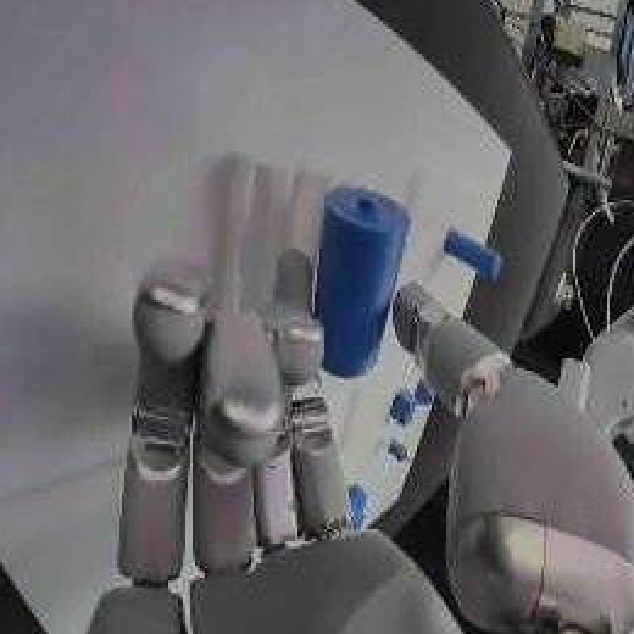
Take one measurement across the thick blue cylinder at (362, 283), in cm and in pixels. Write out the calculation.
Physical size ≈ 2.9 cm
Edges: (319, 279), (394, 287)
Apparent size = √((394 - 319)² + (287 - 279)²) = 75 px
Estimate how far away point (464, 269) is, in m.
0.293
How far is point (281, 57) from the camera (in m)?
0.106
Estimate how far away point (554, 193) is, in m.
0.466
